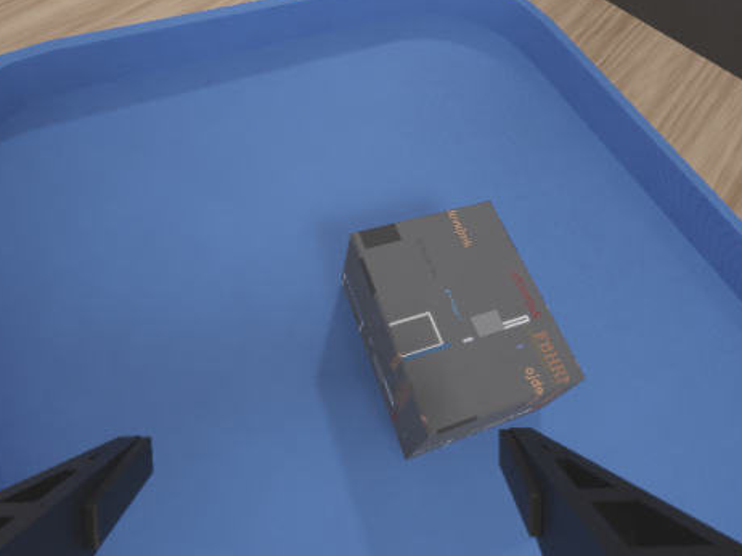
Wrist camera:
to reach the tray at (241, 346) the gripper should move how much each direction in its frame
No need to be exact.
3 cm left, 0 cm up, 7 cm forward
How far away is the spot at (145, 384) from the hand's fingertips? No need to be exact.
8 cm
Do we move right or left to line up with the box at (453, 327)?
right
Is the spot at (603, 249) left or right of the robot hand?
right
